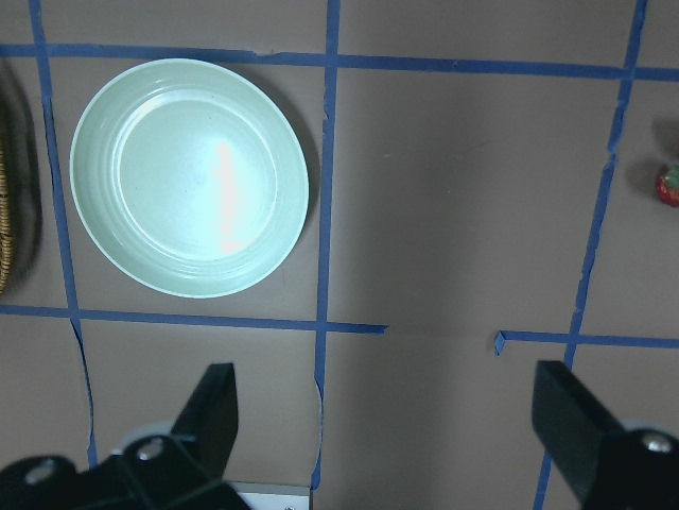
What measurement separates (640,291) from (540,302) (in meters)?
0.09

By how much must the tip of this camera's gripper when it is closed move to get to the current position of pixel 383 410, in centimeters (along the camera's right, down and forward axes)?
(2.5, 11.9, 33.8)

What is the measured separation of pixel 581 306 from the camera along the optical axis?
45.7cm

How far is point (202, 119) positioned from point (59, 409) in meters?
0.34

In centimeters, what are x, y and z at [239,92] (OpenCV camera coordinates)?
(-8.5, -12.6, 39.0)

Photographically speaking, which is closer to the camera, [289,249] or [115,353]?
[289,249]

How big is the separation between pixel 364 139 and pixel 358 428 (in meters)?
0.29

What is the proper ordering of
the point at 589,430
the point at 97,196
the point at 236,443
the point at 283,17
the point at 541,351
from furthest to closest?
the point at 236,443, the point at 541,351, the point at 97,196, the point at 283,17, the point at 589,430

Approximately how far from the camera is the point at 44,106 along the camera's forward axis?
16.35 inches

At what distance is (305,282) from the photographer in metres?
0.46

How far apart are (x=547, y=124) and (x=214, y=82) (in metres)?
0.27

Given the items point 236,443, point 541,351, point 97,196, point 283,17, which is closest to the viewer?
point 283,17

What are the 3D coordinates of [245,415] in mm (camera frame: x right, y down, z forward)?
(-104, 165, 504)

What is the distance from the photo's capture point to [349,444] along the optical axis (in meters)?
0.51

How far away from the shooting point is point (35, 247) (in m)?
0.45

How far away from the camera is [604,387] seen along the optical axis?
0.48 metres

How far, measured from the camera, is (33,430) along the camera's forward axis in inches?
20.39

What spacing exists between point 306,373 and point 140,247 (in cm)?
19.4

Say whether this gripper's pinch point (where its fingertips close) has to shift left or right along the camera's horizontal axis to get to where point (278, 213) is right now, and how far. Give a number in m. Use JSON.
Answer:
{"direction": "left", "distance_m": 0.071}

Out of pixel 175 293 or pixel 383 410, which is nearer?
pixel 175 293

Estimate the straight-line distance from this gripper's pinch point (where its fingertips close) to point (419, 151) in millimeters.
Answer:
291

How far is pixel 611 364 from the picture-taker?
1.558ft

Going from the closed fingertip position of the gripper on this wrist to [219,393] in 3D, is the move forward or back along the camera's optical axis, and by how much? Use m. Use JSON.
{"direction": "back", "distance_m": 0.034}

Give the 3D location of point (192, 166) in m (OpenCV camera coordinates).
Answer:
(-0.131, -0.074, 0.420)

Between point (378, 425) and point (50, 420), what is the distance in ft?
1.11

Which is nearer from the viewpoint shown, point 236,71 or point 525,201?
point 236,71

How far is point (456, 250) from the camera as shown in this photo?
0.44 m
